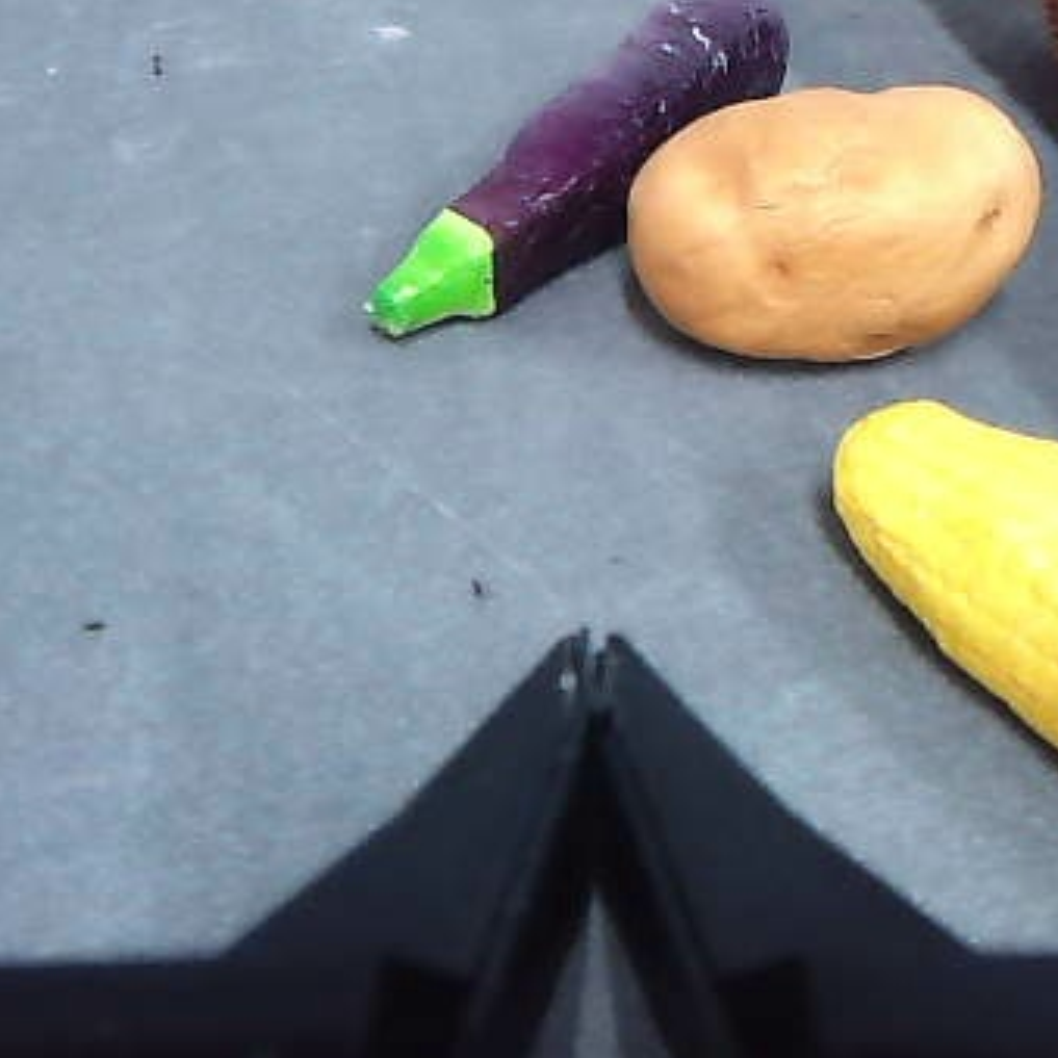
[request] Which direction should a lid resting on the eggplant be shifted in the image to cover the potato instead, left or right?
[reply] right
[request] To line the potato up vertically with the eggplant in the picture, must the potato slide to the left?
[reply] yes
